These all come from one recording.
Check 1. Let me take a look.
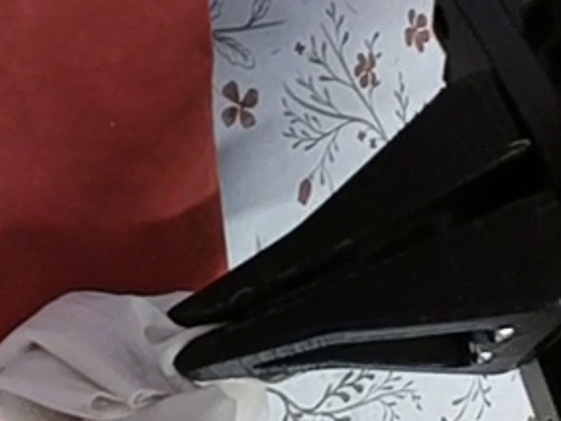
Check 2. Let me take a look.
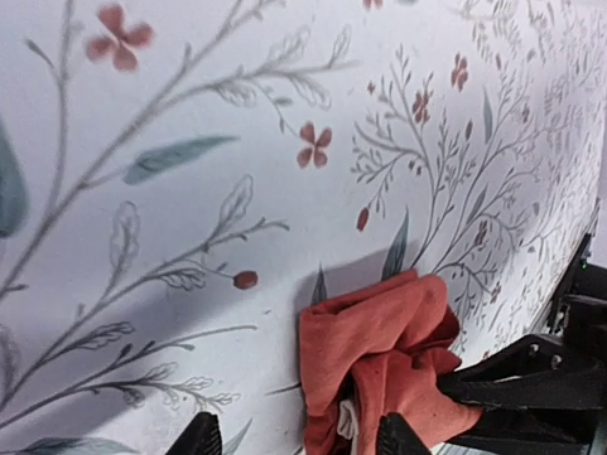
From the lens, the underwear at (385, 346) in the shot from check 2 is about 15.2 cm away.
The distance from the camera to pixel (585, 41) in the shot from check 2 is 35.8 cm.
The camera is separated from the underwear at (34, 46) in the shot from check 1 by 13.1 cm.
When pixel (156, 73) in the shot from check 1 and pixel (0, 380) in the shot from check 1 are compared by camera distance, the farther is pixel (156, 73) in the shot from check 1.
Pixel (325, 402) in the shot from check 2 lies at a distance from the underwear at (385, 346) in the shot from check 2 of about 3.1 cm.
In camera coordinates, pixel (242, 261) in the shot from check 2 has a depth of 11.2 cm.
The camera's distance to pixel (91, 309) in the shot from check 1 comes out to 12.5 cm.
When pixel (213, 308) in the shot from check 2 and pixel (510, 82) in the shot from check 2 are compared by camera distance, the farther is pixel (510, 82) in the shot from check 2.
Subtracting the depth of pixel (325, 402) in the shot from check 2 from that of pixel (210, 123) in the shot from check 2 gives -4.2 cm.
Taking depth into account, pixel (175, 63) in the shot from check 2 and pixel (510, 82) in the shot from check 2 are 20.1 cm apart.
